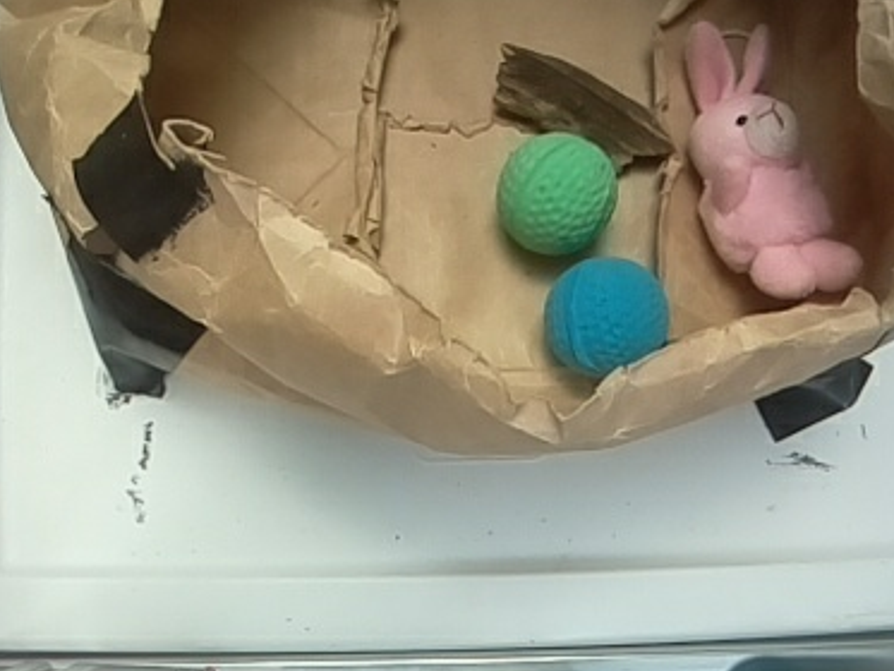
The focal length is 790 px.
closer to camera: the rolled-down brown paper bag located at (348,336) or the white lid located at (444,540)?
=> the rolled-down brown paper bag
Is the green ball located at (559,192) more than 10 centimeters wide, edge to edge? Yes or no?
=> no
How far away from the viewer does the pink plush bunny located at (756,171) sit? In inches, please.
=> 10.1 inches
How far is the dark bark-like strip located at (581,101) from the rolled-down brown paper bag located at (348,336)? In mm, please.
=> 165 millimeters
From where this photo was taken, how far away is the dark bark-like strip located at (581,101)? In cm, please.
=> 27.4 centimeters
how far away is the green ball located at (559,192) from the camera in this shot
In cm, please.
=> 25.3 centimeters
